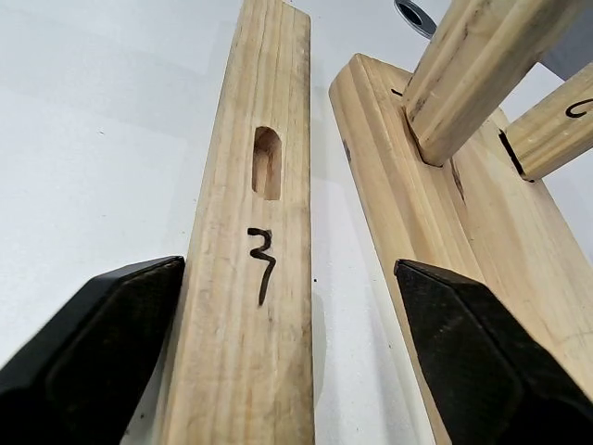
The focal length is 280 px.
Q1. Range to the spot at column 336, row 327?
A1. 112 millimetres

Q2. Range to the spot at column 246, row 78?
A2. 111 millimetres

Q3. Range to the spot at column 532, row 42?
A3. 93 millimetres

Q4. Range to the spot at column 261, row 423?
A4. 66 millimetres

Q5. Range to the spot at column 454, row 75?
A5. 114 millimetres

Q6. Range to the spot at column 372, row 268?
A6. 134 millimetres

